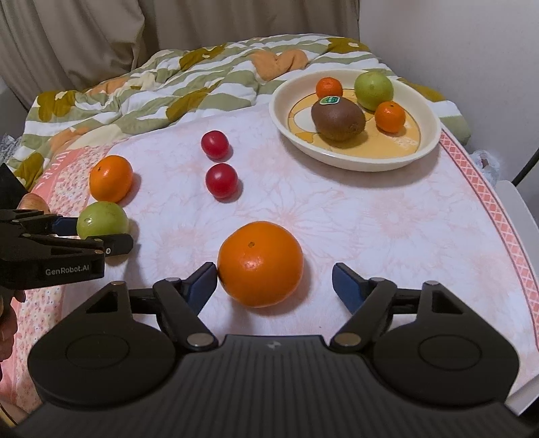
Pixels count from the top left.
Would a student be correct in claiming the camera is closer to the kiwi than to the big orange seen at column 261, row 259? No.
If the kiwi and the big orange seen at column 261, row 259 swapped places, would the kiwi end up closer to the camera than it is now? Yes.
